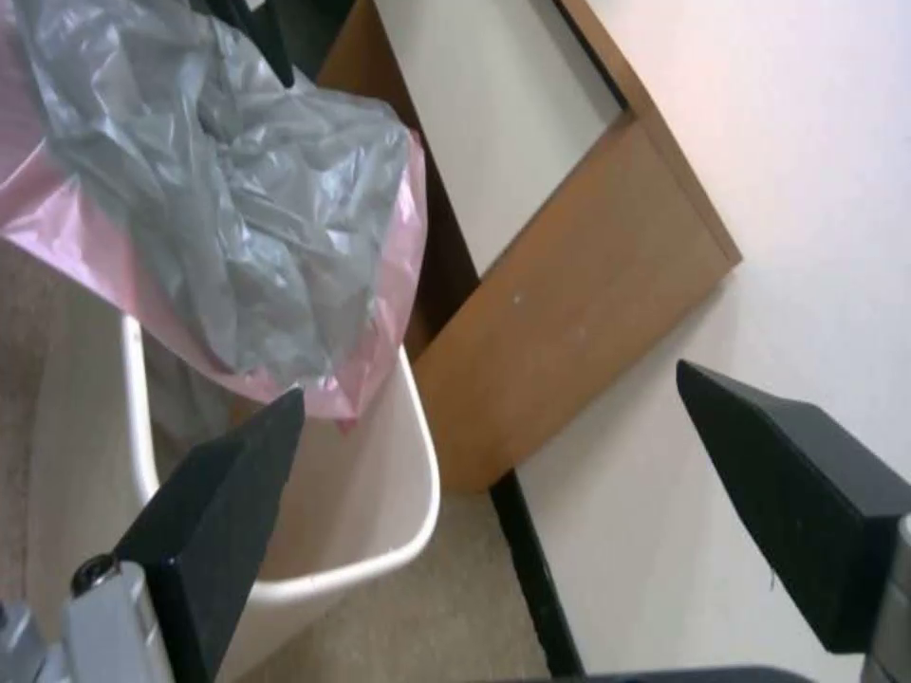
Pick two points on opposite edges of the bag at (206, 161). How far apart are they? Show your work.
Real span ≈ 13.5 cm
Edge pixels: (128, 313), (262, 55)
Apparent span = √((262 − 128)² + (313 − 55)²) = 291 px
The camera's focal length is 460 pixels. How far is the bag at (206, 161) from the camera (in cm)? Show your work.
Distance = focal length × real span ÷ apparent span = 460 × 13.5 ÷ 291 = 21.3 cm
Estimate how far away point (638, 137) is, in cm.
32.8
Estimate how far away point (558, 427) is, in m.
0.675
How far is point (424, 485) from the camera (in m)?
0.246
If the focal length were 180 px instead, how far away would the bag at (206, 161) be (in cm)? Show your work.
Distance = focal length × real span ÷ apparent span = 180 × 13.5 ÷ 291 = 8.4 cm
